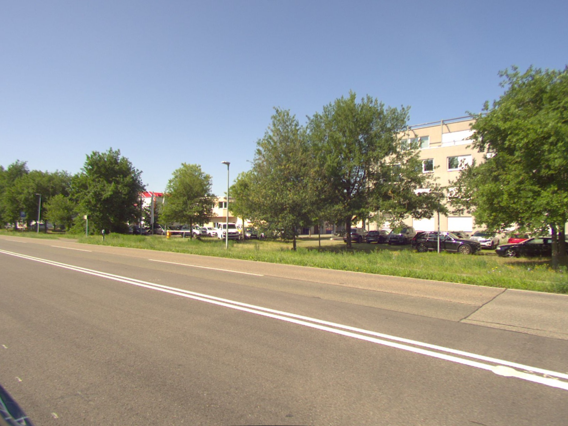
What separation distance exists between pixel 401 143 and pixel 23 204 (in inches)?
2318

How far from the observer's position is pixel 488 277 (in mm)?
10180

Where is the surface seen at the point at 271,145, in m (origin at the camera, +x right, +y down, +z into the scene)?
(-0.89, -4.46, 23.90)

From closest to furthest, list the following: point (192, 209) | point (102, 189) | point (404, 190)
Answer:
point (404, 190) < point (192, 209) < point (102, 189)

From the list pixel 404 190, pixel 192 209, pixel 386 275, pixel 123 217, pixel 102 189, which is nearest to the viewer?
pixel 386 275

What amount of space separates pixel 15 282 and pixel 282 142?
63.3 ft

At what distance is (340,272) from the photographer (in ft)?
37.5

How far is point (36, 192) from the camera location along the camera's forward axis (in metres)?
57.7

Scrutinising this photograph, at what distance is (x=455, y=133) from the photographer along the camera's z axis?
41244mm

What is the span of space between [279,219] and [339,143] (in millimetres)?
7307

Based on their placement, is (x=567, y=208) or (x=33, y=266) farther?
(x=567, y=208)

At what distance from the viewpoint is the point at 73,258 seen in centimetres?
1444

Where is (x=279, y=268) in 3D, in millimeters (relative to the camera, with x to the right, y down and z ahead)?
(-145, 1844, 12121)

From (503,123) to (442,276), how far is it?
9.57 meters

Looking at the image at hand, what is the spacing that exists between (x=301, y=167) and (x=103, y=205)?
2750cm

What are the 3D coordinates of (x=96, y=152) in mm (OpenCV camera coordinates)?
(-23096, -7203, 42827)

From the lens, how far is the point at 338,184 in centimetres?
3067

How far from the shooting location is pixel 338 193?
30157 millimetres

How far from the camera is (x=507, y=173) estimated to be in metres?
15.7

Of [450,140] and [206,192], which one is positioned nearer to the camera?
[206,192]

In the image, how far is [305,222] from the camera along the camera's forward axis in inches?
950

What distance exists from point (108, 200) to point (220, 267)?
36.0 meters

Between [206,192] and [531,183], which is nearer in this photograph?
[531,183]
